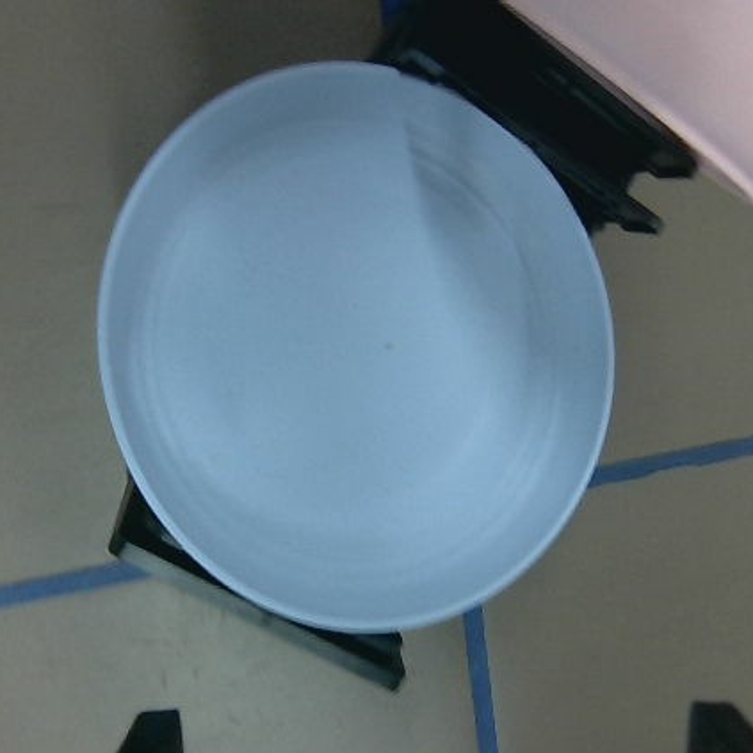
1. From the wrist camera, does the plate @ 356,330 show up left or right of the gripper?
left
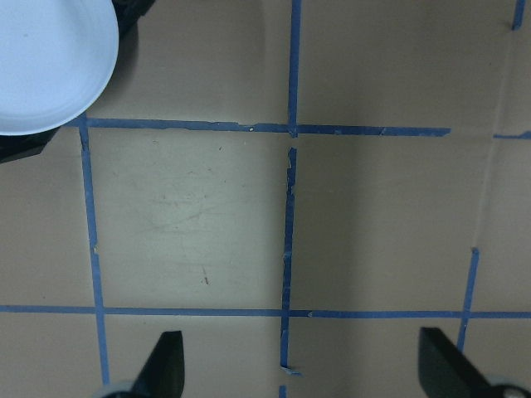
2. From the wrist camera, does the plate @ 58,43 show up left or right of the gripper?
left
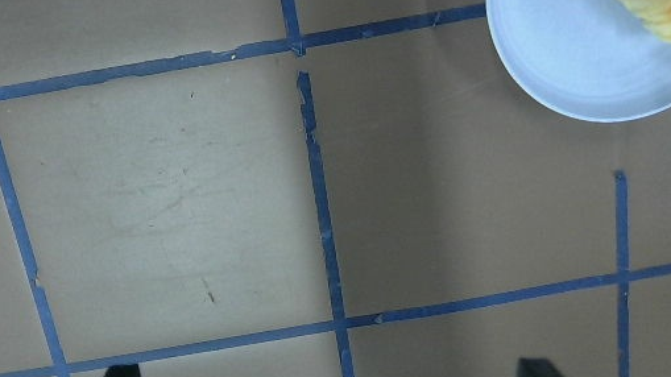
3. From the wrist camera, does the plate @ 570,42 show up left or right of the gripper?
right
